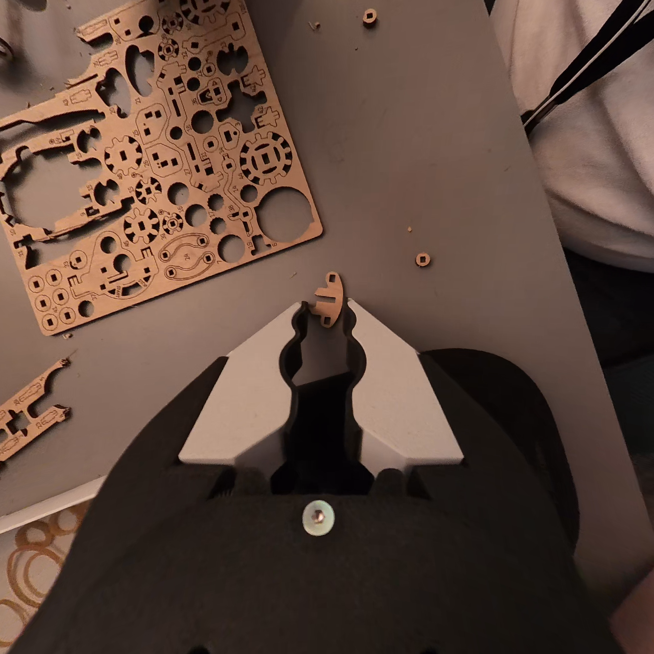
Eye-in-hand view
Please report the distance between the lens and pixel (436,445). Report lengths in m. 0.066 meters
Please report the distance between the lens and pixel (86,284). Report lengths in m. 0.164 meters
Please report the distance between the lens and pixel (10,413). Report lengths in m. 0.168 meters
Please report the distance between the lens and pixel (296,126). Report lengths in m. 0.156 meters
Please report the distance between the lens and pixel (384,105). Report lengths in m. 0.153 meters
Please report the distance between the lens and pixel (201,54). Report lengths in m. 0.157 meters
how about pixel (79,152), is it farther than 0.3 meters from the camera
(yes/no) No
